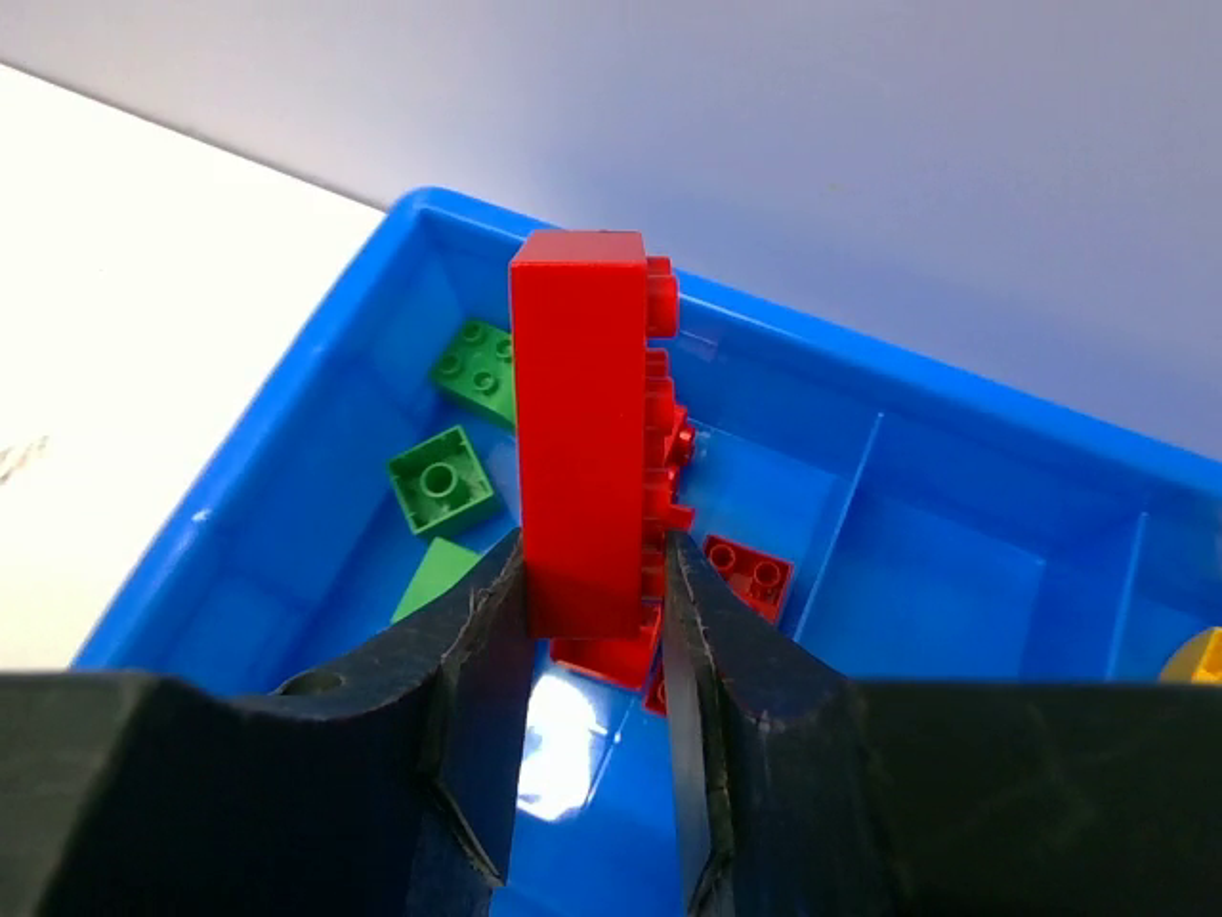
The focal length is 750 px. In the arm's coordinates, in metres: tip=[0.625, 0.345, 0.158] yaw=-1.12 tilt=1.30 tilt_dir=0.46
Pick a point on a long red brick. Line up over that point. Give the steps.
Long red brick: at (583, 459)
Going straight down, the gripper lands at: (599, 548)
Offset right in the image ≈ 0.001 m
Offset up in the image ≈ 0.002 m
Image right, in the arm's axes = (cos(yaw), sin(yaw)) = (cos(-1.12), sin(-1.12)) = (0.436, -0.900)
Image up, in the arm's axes = (-sin(yaw), cos(yaw)) = (0.900, 0.436)
Move = offset right · image right + offset up · image up = 0.001 · (0.436, -0.900) + 0.002 · (0.900, 0.436) = (0.002, 0.000) m
Goal = tip + move = (0.625, 0.345) + (0.002, 0.000) = (0.627, 0.345) m
Distance to move = √(0.002² + 0.000²) = 0.002 m
Lined up to begin with (within 0.02 m)? 0.002 < 0.02, so yes
